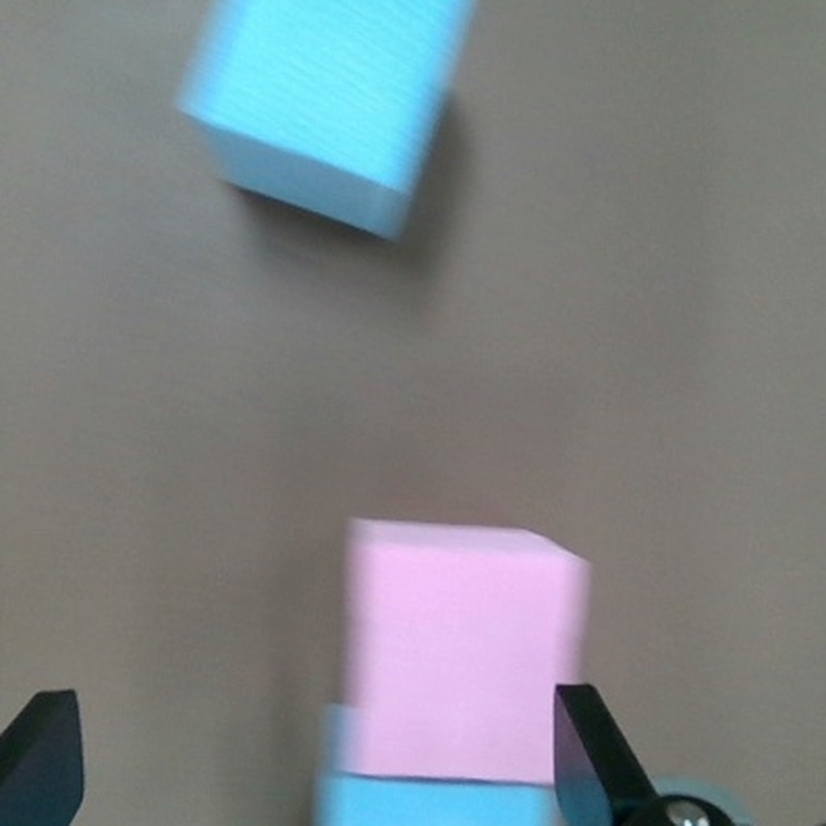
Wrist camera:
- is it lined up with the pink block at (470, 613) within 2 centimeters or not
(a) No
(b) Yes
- a
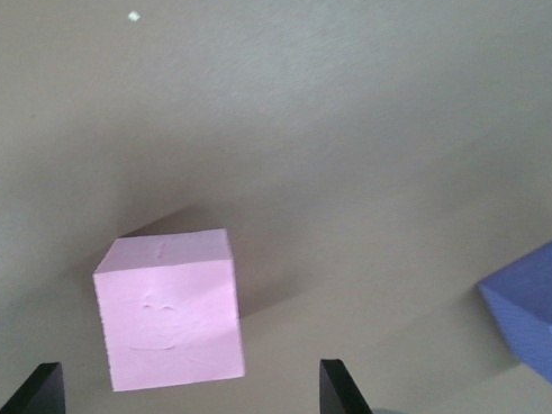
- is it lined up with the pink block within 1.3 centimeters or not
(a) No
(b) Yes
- a
